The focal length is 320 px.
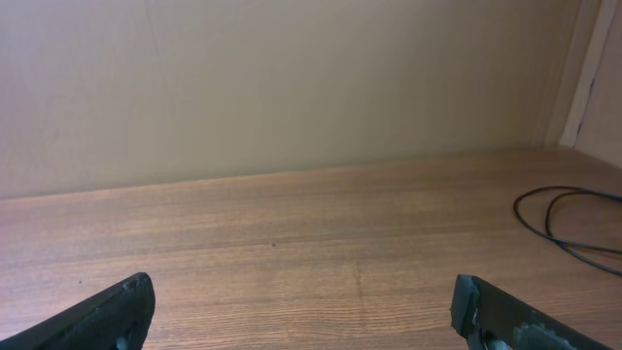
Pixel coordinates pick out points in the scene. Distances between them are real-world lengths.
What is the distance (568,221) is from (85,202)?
79.3 centimetres

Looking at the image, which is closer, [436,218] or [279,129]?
[436,218]

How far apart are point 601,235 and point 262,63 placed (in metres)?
0.551

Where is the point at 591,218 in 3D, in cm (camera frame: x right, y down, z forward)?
(38.2, 6.0, 42.1)

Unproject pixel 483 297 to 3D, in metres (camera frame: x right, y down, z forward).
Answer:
(0.045, 0.032, 0.081)

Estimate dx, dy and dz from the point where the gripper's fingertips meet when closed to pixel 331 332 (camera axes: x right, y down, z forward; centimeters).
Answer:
(2.3, 11.5, 20.4)

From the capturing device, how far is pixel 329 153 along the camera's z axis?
645mm

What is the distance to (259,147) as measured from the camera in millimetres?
633

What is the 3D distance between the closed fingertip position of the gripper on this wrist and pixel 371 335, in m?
0.235

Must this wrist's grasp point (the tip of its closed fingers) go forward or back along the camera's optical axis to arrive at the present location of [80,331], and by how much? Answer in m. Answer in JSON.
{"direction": "back", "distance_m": 0.031}

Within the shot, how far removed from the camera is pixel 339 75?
580mm

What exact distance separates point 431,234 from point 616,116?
0.433m

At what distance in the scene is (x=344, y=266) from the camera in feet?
1.236

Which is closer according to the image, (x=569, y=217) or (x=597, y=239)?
(x=597, y=239)

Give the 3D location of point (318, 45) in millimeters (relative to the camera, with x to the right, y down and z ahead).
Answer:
(18, -227, 556)

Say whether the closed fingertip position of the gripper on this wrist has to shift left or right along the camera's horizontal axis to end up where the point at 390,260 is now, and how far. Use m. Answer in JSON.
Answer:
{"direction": "right", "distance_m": 0.100}

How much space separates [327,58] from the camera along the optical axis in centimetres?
56.6

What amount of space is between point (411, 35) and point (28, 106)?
2.333 ft

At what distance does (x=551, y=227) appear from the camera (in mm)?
411

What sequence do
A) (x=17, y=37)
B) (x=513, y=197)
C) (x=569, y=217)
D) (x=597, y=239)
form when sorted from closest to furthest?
(x=597, y=239)
(x=569, y=217)
(x=513, y=197)
(x=17, y=37)

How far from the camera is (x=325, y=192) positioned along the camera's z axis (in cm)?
55.1

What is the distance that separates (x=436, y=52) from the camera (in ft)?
1.874

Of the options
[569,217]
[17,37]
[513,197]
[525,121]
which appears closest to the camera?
[569,217]

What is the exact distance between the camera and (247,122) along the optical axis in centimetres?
61.0

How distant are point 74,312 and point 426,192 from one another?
0.514 m

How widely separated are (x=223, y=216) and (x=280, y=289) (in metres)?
0.195

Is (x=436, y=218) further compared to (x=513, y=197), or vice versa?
(x=513, y=197)
